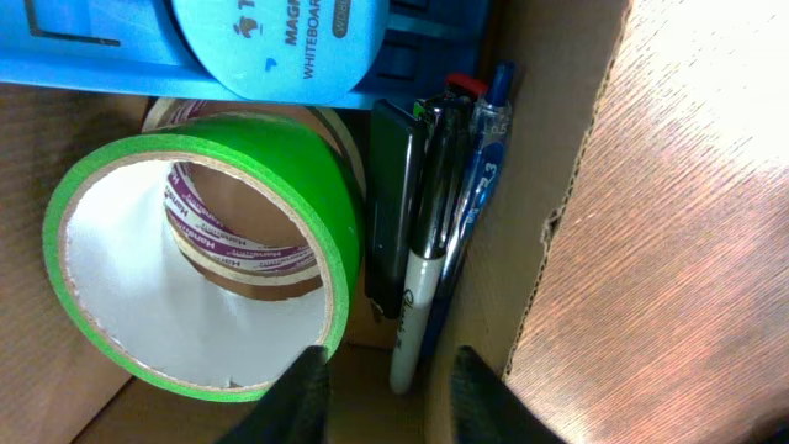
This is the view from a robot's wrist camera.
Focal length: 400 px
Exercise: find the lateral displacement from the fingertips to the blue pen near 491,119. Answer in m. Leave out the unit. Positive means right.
0.027

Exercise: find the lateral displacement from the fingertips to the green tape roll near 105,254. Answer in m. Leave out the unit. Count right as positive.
-0.095

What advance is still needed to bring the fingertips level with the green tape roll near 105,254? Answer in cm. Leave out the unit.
4.2

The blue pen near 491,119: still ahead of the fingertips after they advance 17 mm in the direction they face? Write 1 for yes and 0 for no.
1

